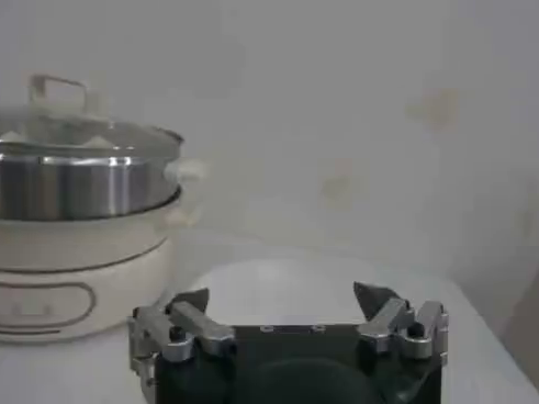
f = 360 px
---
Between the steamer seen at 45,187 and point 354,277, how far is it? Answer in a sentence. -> My estimate is 50.2 cm.
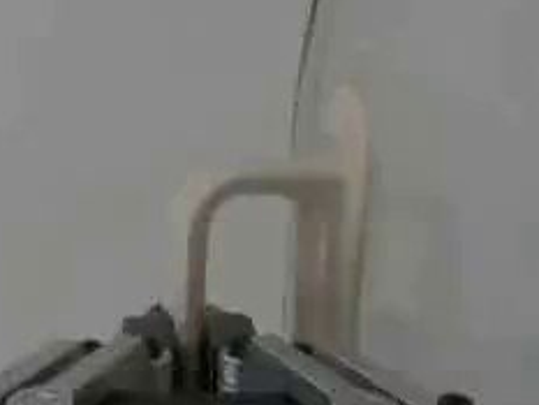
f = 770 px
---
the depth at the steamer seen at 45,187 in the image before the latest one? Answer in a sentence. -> Its depth is about 32.7 cm.
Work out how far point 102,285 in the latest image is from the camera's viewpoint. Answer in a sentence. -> I'd say 53.1 cm.
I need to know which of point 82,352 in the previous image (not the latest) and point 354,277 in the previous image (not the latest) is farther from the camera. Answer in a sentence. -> That would be point 354,277 in the previous image (not the latest).
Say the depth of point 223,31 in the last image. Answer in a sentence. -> The depth is 48.9 cm.
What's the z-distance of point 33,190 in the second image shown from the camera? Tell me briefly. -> 50.8 cm or so.
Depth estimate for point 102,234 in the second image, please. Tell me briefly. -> Approximately 52.1 cm.
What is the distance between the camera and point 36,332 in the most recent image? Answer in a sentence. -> The camera is 53.7 cm from point 36,332 in the most recent image.
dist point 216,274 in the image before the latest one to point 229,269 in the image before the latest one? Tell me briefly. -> Estimated: 2.6 cm.
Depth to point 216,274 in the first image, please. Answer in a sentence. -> Its depth is about 53.4 cm.
